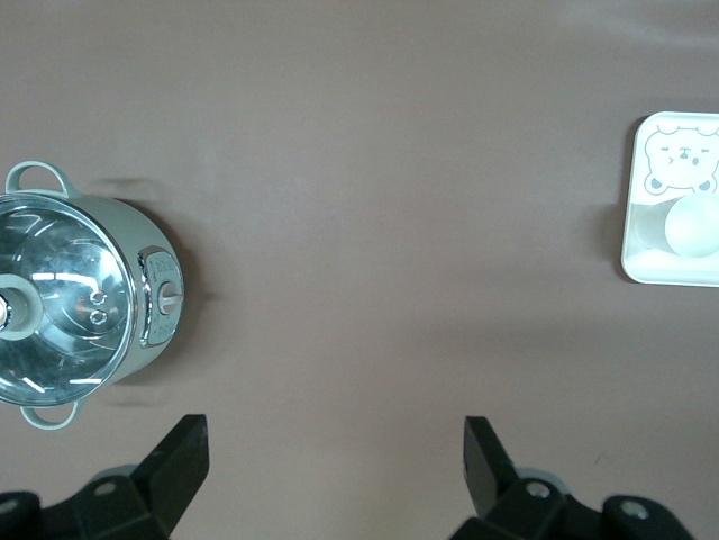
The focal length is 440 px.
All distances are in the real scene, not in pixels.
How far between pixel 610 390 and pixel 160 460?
25.13 inches

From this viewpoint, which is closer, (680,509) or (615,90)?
(615,90)

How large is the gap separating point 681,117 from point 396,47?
378 mm

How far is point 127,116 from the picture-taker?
23.16 inches

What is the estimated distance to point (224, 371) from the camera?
0.622 m

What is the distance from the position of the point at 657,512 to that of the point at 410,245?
50.7 centimetres

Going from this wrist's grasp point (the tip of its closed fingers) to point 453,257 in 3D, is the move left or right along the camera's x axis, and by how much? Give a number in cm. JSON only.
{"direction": "right", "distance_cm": 13.3}

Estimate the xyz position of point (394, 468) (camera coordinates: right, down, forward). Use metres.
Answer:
(0.046, 0.279, 0.626)

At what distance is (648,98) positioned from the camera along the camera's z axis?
1.837 ft

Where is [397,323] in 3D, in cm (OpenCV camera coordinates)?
(4.7, 6.7, 60.5)

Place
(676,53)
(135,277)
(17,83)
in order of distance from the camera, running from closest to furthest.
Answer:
(135,277), (676,53), (17,83)

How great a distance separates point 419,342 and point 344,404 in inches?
5.48

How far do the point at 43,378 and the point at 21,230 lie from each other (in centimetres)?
17.8

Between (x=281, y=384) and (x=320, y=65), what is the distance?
43.8cm

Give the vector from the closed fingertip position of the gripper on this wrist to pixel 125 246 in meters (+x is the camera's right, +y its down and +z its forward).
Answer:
(-0.255, -0.093, 0.318)

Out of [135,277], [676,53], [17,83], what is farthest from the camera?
[17,83]

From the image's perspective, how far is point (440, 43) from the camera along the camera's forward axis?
563 millimetres

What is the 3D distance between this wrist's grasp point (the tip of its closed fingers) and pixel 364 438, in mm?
491

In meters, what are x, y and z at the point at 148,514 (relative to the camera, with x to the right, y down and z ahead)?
(-0.045, 0.050, 0.090)

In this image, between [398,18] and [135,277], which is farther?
[398,18]

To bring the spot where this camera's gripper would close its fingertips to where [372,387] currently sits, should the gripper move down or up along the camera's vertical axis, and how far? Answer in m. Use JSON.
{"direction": "down", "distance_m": 0.097}

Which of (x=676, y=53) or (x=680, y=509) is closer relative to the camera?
(x=676, y=53)

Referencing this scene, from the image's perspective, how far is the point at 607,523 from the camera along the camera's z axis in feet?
0.314

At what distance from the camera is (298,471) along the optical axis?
2.077ft

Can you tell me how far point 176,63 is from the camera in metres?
0.578

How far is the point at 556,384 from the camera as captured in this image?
1.984 ft

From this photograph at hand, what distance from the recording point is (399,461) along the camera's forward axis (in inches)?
24.61
